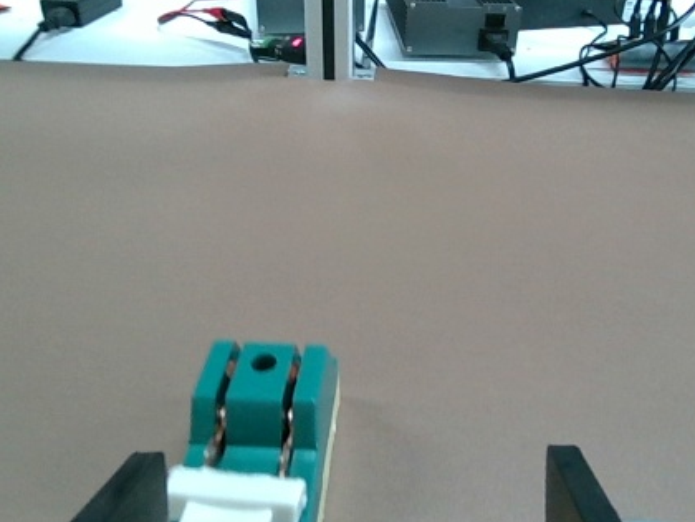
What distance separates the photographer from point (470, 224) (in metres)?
0.376

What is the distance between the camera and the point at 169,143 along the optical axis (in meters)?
0.465

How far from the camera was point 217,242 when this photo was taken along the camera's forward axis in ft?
1.187

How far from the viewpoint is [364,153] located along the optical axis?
0.452 meters

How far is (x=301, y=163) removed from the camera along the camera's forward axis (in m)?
0.440

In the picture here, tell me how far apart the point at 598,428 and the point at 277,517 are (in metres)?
0.139

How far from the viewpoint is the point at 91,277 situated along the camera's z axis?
1.107 feet

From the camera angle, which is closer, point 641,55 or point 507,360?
point 507,360

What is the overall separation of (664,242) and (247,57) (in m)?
0.432

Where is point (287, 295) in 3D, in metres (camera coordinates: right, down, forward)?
(-0.029, 0.017, 0.324)

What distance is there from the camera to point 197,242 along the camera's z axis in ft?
1.188

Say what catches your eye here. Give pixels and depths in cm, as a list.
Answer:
- green switch (255, 464): 20.5 cm

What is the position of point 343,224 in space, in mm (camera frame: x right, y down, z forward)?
(-2, -22, 377)

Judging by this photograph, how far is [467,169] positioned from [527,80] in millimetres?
193

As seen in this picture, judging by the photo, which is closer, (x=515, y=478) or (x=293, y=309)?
(x=515, y=478)

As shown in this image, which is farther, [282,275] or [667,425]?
[282,275]

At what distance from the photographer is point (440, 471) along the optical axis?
23.9 centimetres

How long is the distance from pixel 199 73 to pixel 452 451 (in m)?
0.446
